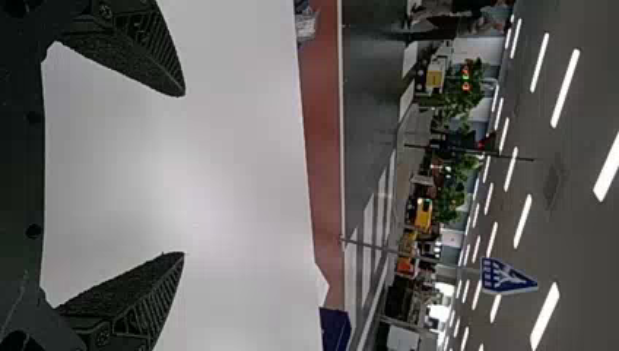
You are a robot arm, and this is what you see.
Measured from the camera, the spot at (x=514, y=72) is 961.4 centimetres away.
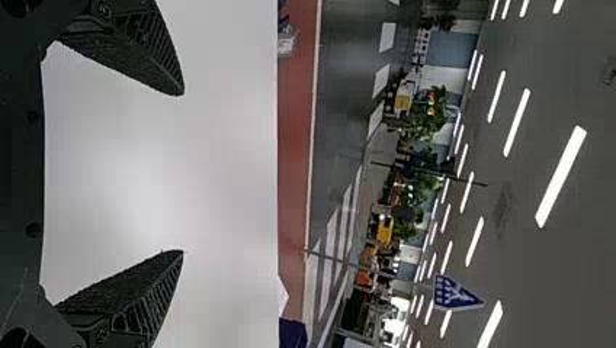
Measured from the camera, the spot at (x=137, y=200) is 30.9 centimetres away.
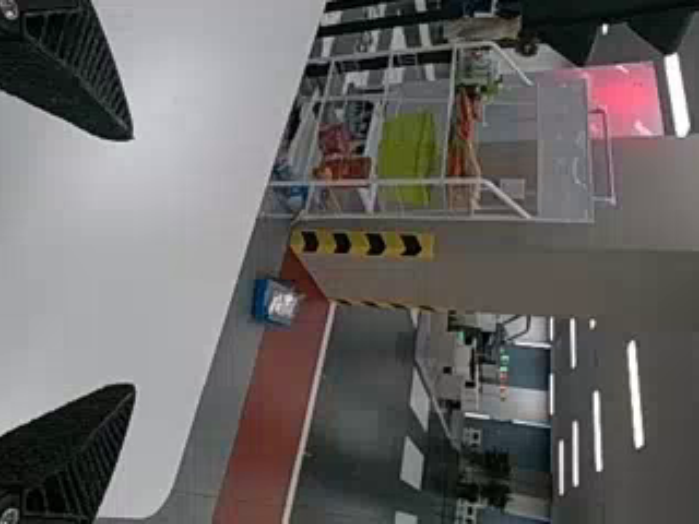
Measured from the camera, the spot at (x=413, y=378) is 668.1 centimetres away.
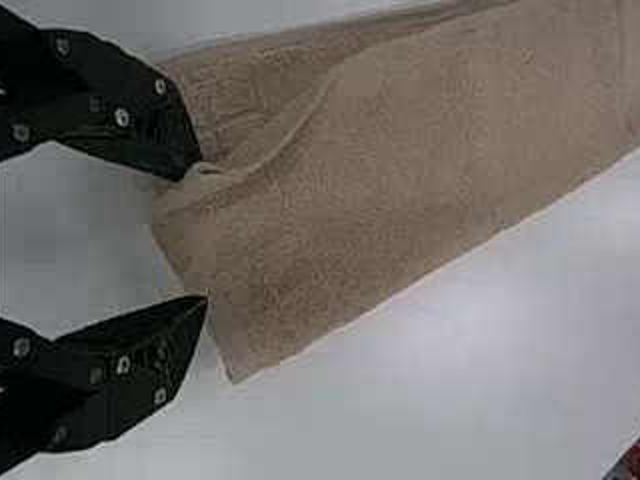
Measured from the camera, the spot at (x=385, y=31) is 26.1 centimetres away.
